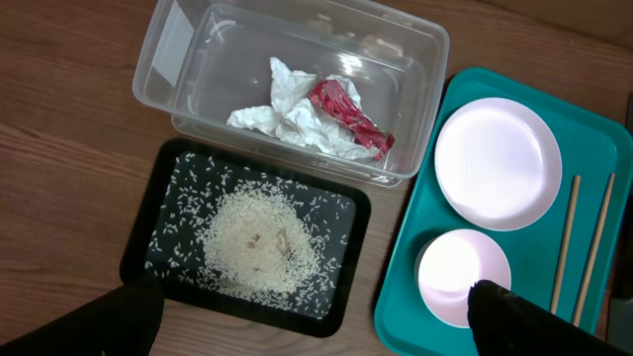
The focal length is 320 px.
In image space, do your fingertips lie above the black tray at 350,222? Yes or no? No.
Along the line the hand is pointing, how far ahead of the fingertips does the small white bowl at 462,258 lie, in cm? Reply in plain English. The remaining forward travel before the fingers are even with the small white bowl at 462,258 is 28.1 cm.
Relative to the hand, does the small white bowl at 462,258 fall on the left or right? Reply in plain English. To bring the tool in line with the small white bowl at 462,258, nudge it right.
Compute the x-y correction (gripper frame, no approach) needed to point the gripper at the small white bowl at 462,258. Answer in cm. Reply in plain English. The alignment correction needed for the small white bowl at 462,258 in the gripper's own frame is 20.2 cm right and 22.4 cm down.
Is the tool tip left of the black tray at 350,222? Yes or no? Yes
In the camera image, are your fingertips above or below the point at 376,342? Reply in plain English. In the camera image, the fingertips are above the point at 376,342.
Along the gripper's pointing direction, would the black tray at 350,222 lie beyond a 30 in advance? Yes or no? No
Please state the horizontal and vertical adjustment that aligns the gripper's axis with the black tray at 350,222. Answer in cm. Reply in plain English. To center the black tray at 350,222 on the tool axis, the gripper moves 4.5 cm right and 17.3 cm down.
